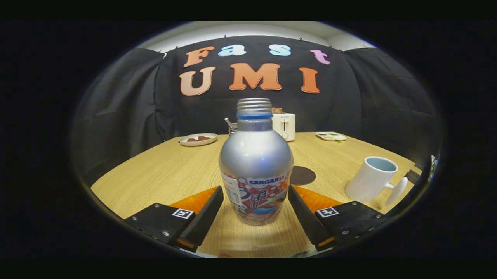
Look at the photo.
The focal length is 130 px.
10 centimeters wide hole, the bottle at (x=256, y=156) pass or not
yep
Range to the dark round coaster at (x=303, y=176) (cm)? Reply in plain English.
Its depth is about 22.4 centimeters.
